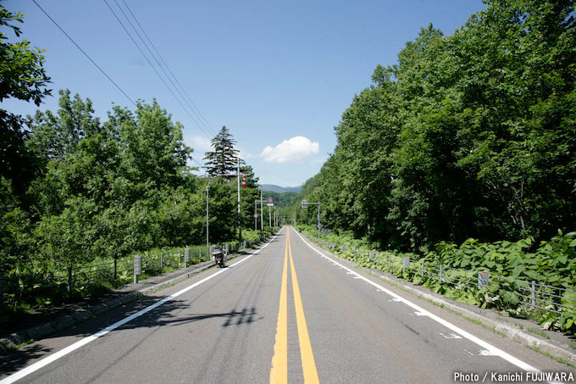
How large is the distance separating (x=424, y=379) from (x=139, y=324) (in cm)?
553

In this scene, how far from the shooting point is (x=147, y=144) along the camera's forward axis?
39.9 m

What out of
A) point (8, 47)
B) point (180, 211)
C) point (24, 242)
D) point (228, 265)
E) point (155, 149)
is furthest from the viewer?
point (155, 149)

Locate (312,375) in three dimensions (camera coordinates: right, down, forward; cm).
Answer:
(32, 236, 365)

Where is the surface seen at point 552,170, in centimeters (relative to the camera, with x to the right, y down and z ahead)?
(1200, -96, 1286)

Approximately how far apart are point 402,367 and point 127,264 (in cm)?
1148

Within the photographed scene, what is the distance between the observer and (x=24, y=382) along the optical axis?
3.52m

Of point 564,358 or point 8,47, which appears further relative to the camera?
point 8,47

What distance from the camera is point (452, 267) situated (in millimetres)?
9617

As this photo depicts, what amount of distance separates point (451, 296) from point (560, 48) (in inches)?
587

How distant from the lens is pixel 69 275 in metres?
7.75

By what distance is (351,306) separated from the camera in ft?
25.1

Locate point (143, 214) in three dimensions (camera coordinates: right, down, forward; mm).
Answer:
(-9096, 1387, 17859)

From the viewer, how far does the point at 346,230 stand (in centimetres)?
5494

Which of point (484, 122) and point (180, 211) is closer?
point (484, 122)

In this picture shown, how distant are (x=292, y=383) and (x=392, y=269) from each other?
11468 millimetres

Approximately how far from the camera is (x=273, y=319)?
20.9 ft

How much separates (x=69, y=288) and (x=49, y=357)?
406 centimetres

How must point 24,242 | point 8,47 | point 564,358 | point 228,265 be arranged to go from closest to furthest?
point 564,358
point 8,47
point 24,242
point 228,265

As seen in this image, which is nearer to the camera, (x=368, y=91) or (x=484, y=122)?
(x=484, y=122)

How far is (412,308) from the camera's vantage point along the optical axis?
24.3 feet

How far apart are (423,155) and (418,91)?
8209 millimetres

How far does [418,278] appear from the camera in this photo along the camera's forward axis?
10.6 meters
